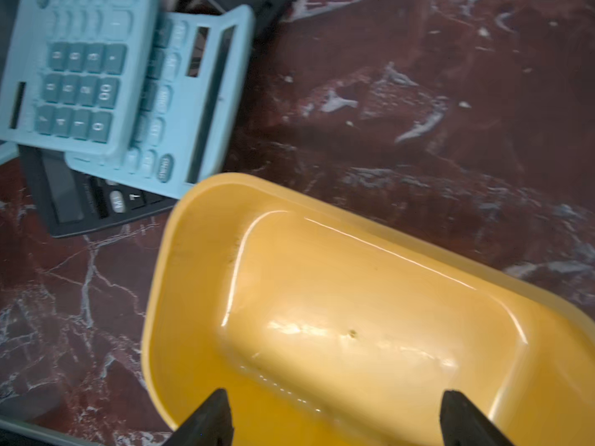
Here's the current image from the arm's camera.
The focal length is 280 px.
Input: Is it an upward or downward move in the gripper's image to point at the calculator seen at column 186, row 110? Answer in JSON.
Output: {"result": "up"}
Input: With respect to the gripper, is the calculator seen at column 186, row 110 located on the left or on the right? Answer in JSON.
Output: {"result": "left"}
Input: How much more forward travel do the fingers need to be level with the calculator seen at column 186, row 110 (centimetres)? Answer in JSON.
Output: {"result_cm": 15.2}
